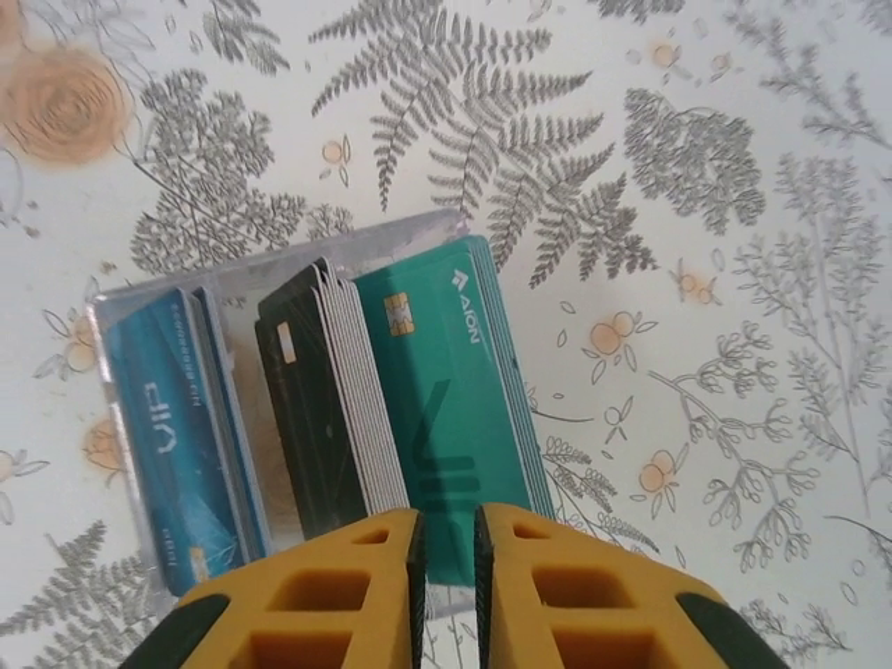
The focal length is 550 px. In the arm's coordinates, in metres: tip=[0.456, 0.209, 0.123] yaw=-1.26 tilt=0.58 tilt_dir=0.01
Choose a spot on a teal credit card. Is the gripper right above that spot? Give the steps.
Teal credit card: pixel (453, 425)
Spot straight below the gripper: (411, 478)
Gap right in the picture ≈ 0.010 m
Gap up in the picture ≈ 0.015 m
Picture right, in the arm's axes = (cos(yaw), sin(yaw)) = (cos(-1.26), sin(-1.26)) = (0.306, -0.952)
Picture up, in the arm's axes = (-sin(yaw), cos(yaw)) = (0.952, 0.306)
Move = gap right × picture right + gap up × picture up = 0.010 × (0.306, -0.952) + 0.015 × (0.952, 0.306) = (0.017, -0.005) m
Target = tip + move = (0.456, 0.209) + (0.017, -0.005) = (0.473, 0.204) m
Length of the move = √(0.017² + (-0.005)²) = 0.018 m
Lined up (within 0.02 m)? 0.018 < 0.02, so yes
